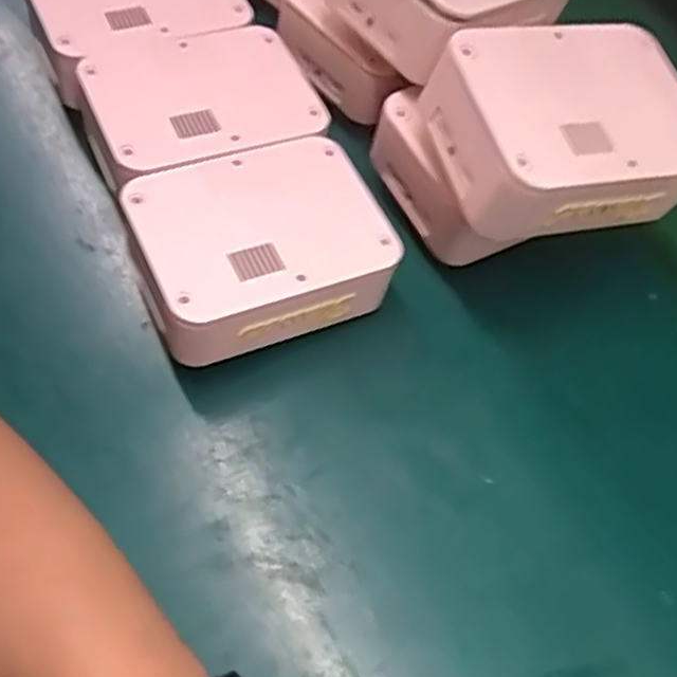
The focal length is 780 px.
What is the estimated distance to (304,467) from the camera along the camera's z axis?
15.39 inches

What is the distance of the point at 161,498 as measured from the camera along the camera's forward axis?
0.386 meters

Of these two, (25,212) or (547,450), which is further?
(25,212)

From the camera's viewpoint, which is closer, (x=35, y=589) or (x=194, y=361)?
(x=35, y=589)

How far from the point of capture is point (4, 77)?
518 millimetres

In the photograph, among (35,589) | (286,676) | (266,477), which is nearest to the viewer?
(35,589)

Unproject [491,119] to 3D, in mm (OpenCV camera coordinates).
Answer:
(70, -100, 361)

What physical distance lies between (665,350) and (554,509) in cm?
11.8

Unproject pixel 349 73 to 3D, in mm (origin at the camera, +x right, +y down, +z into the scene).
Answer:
(6, -160, 472)

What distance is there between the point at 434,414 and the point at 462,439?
0.019 meters

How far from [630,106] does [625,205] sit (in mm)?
49

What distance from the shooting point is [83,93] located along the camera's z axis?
46.2 centimetres

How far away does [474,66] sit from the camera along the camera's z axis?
0.374 metres

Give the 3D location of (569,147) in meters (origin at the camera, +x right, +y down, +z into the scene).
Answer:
(0.106, -0.088, 0.366)

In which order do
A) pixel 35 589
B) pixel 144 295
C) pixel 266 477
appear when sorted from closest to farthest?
pixel 35 589 < pixel 266 477 < pixel 144 295

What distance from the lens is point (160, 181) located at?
40.6 centimetres

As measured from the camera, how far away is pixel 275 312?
387 mm

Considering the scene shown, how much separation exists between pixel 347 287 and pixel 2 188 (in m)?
0.245

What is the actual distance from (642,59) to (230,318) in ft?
0.817

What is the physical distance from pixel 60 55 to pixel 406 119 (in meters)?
0.207

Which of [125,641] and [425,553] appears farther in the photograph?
[425,553]

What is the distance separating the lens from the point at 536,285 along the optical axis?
45.7 cm

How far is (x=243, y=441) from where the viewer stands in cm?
39.8
